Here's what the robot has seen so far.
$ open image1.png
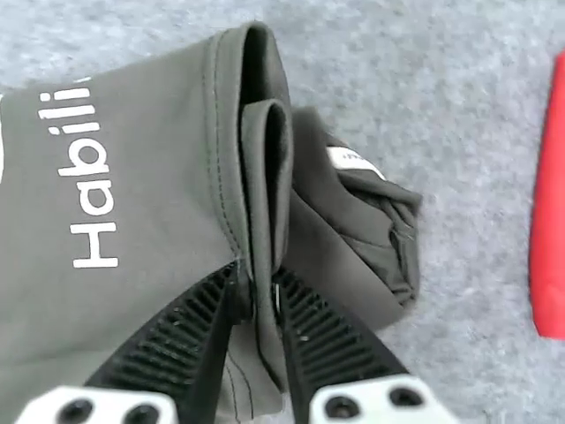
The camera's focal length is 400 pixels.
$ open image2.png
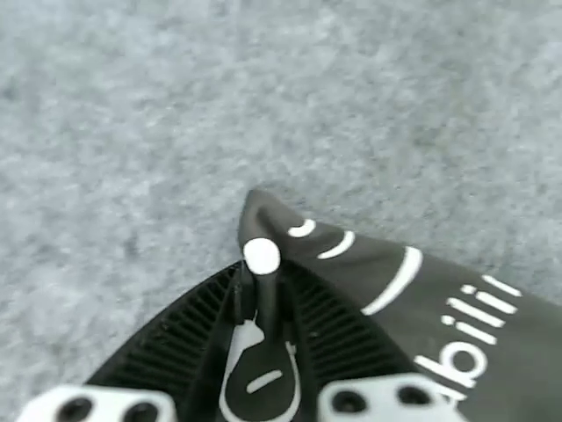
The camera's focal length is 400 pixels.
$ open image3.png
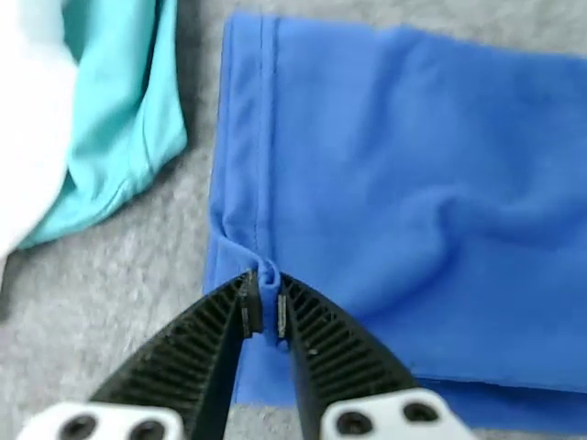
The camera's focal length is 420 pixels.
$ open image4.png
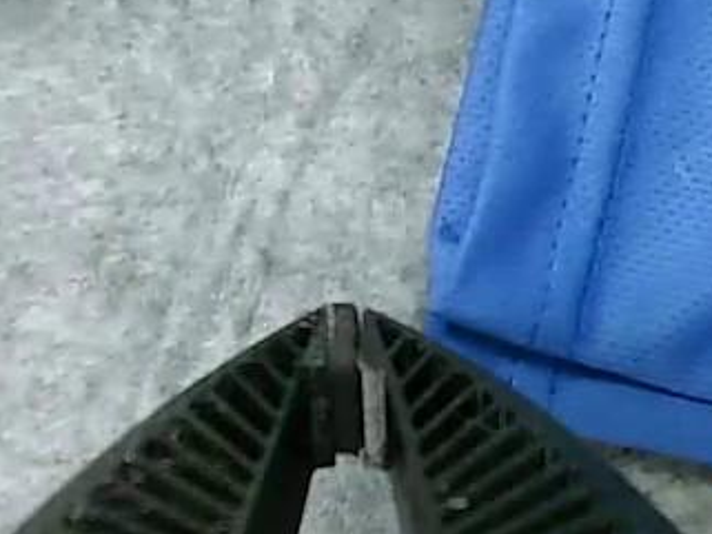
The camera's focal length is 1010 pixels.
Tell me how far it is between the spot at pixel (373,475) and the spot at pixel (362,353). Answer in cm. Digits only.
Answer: 3.2
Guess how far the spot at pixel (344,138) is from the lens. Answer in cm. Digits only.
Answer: 14.3
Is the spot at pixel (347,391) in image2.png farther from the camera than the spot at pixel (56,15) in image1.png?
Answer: no
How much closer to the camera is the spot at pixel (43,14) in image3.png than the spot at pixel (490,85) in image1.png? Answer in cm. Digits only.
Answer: 4.0
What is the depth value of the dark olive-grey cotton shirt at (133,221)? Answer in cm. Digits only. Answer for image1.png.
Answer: 15.7
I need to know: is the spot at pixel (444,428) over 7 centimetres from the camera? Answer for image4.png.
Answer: yes
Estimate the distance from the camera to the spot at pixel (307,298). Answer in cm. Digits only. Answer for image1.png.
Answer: 10.7
